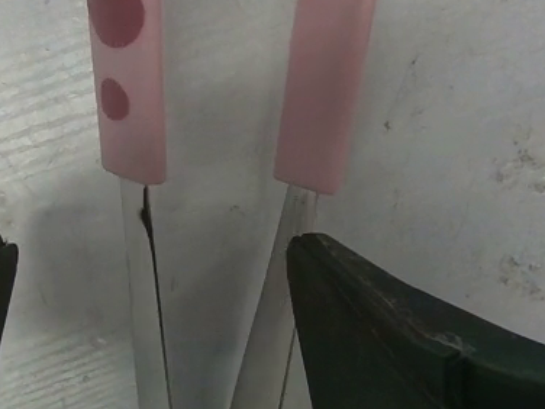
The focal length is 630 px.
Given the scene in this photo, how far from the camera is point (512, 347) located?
87 millimetres

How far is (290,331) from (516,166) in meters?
0.07

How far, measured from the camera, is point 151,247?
0.17 m

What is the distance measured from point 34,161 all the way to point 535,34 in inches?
5.36

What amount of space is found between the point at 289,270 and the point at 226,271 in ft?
0.07

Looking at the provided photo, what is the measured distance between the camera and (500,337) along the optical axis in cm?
9.1

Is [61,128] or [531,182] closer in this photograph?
[61,128]

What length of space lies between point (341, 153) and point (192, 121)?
4.0 centimetres

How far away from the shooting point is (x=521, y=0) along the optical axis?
0.17m

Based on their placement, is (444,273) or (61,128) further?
(444,273)

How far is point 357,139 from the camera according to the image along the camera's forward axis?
0.17 m

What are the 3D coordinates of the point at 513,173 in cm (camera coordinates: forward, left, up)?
(18.0, -6.3, 0.9)

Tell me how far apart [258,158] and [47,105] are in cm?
5.8

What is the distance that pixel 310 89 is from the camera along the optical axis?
0.17 metres

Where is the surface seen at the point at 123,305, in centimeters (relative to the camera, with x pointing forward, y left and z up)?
(16.8, 4.0, -2.7)

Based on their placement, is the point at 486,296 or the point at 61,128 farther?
the point at 486,296

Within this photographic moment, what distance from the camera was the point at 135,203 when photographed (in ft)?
0.54

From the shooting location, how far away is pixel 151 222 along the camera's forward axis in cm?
16.6

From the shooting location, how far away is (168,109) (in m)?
0.16

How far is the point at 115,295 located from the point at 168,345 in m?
0.02

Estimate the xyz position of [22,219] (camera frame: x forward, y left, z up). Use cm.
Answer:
(16.1, 6.7, -0.4)
